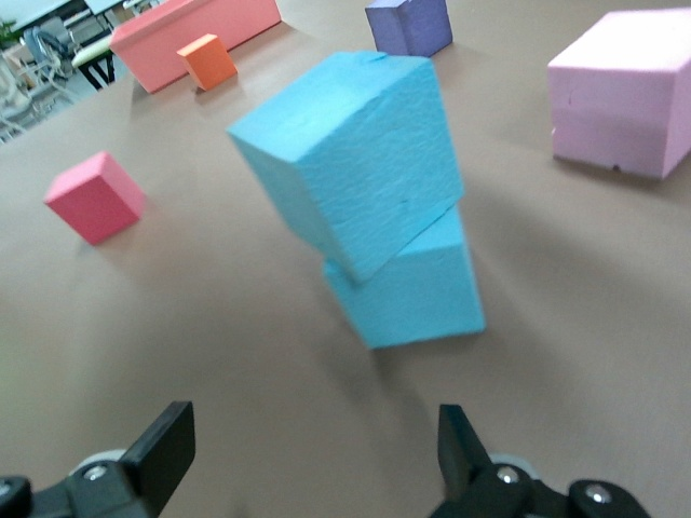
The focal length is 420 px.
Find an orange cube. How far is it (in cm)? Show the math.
Pixel: (209, 65)
Opposite edges: (189, 73), (226, 51)
Span in pixels = sqrt((226 - 189)^2 + (73 - 51)^2) = 43 px
Physical span ≈ 6.9 cm
Distance from the camera = focal length * physical span / span in pixels = 420 * 6.9 / 43 = 67.4 cm
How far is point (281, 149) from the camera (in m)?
0.136
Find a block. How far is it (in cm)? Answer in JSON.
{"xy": [349, 150], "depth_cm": 13.6}
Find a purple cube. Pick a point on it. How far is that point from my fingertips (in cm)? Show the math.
Where the fingertips would meet: at (320, 412), depth ≈ 16.4 cm
Purple cube: at (408, 27), depth ≈ 41.8 cm
Ahead = object depth - fingertip depth = 41.8 - 16.4 = 25.4 cm
Right of the fingertips ≈ 7.2 cm
Down from the fingertips ≈ -29.5 cm
Distance = sqrt(ahead^2 + right^2 + down^2) = sqrt(25.4^2 + 7.2^2 + (-29.5)^2) = 39.6 cm
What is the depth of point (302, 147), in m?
0.131
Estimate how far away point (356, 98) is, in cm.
13.8
